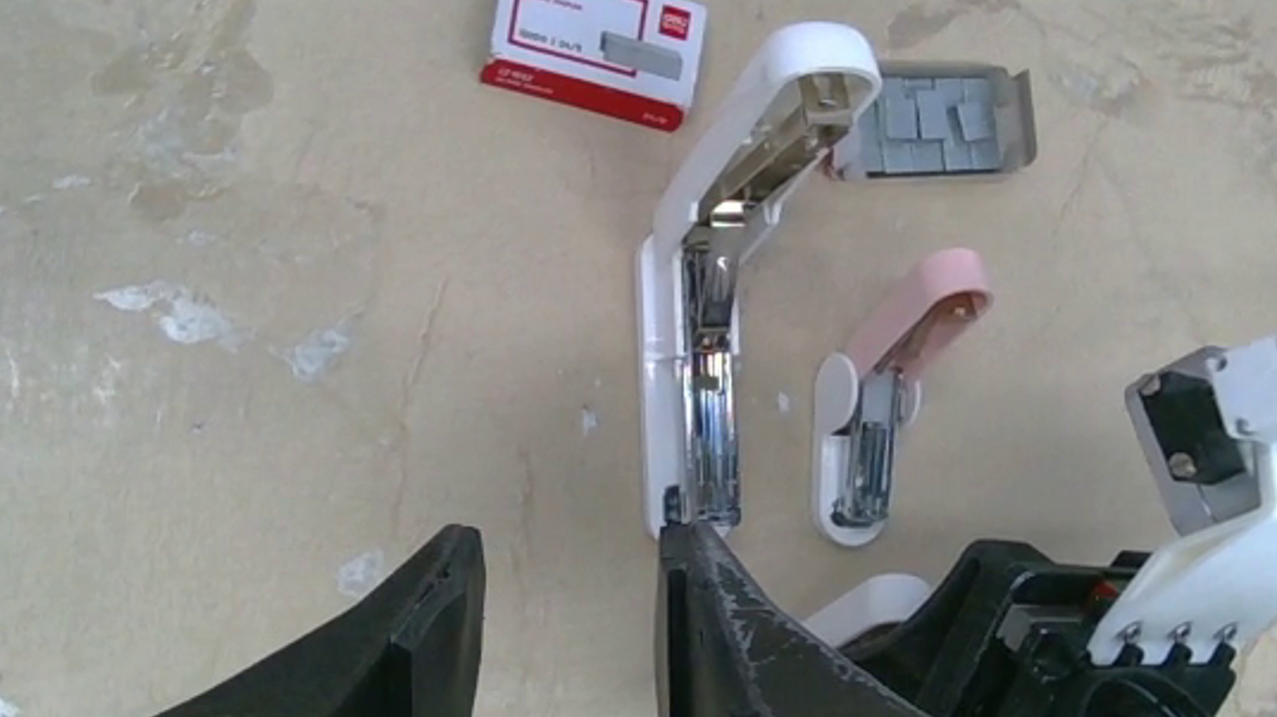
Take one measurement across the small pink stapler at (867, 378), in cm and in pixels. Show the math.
Physical size ~ 3.4 cm
Edges: (827, 359), (917, 403)
Size in pixels = sqrt((917 - 827)**2 + (403 - 359)**2) = 100 px
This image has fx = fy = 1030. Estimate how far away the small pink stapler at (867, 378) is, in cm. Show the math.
Depth = focal length * physical size / size in pixels = 1030 * 3.4 / 100 = 35.0 cm
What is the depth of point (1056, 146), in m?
0.404
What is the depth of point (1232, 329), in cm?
43.1
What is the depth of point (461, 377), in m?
0.323
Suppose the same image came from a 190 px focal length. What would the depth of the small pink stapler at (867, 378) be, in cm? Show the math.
Depth = focal length * physical size / size in pixels = 190 * 3.4 / 100 = 6.5 cm
